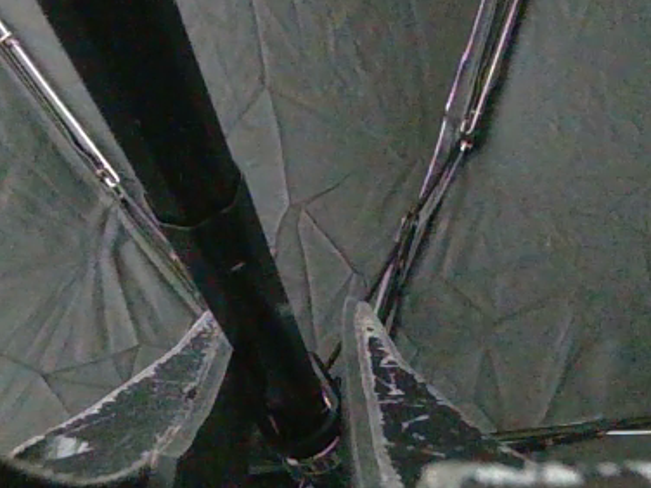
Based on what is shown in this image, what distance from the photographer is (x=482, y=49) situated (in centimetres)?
24.7

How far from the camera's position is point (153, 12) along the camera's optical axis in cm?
6.7

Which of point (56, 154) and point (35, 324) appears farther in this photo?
point (56, 154)

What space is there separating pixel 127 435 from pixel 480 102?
18.7cm

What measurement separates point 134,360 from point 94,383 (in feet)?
0.043

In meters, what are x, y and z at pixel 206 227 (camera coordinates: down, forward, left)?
(-0.002, 0.089, 0.014)

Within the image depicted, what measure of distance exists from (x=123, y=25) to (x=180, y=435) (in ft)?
0.141

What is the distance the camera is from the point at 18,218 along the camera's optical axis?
25.1cm

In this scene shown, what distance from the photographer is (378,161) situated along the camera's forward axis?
0.239 metres

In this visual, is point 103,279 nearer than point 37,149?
Yes

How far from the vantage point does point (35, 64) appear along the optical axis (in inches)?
10.70

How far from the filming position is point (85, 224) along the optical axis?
24.8 cm

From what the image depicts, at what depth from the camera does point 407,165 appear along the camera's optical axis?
238mm

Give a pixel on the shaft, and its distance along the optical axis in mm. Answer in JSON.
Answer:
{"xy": [125, 35], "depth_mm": 67}

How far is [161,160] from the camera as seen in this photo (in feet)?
0.258

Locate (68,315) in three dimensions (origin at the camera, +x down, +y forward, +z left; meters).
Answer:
(0.022, 0.234, 0.080)

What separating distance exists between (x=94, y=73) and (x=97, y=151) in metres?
0.196
